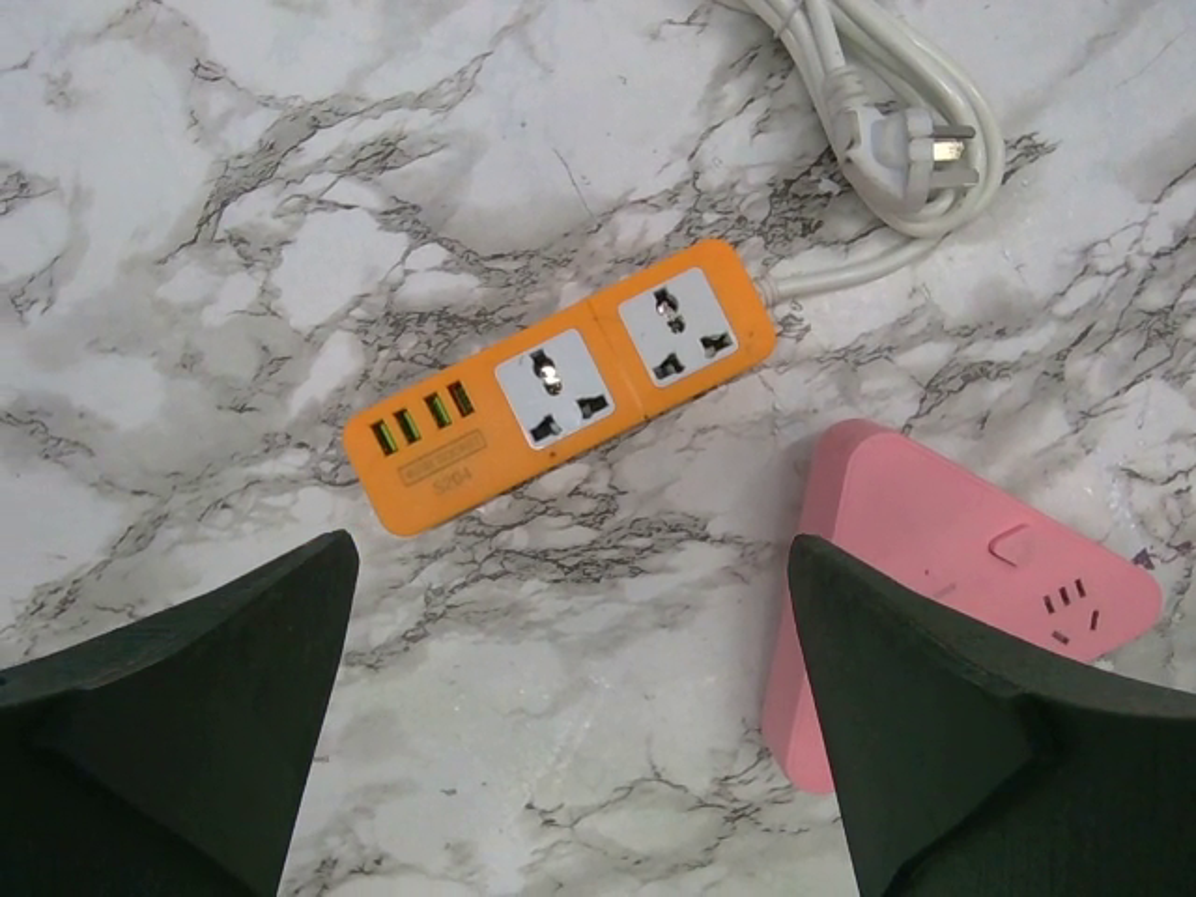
**Across the image, toward the orange power strip, which way does the pink cube adapter need to go? Left or right?**
Left.

**Is the orange power strip narrower than a width of 7 cm?**
Yes.

**To get to the pink cube adapter, what vertical direction in the photo does the orange power strip need to move in?**
Down.

